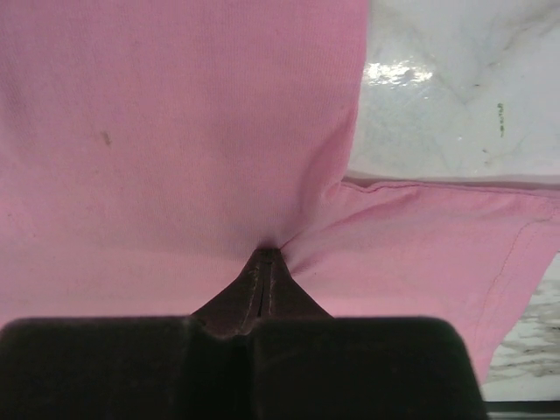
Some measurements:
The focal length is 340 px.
Find the depth of pixel (x=183, y=234). Tell me briefly.
Answer: Looking through the camera, pixel (x=183, y=234) is about 0.14 m away.
I want to know how far pixel (x=499, y=261) is from the camera. Tell me briefly.
Answer: The scene depth at pixel (x=499, y=261) is 0.16 m.
does pixel (x=71, y=82) exceed 0.044 m in distance from the camera
Answer yes or no.
Answer: Yes
Along the viewing direction, how far away is pixel (x=71, y=114)? Tell me briefly.
Answer: The range from the camera to pixel (x=71, y=114) is 0.10 m.
Camera-wise, pixel (x=173, y=270) or pixel (x=215, y=176), which is closer? Answer in a sentence.
Answer: Of pixel (x=173, y=270) and pixel (x=215, y=176), the shallower in depth is pixel (x=215, y=176).
What depth does the camera see pixel (x=67, y=313) at? Tell me briefly.
Answer: The range from the camera to pixel (x=67, y=313) is 0.17 m.
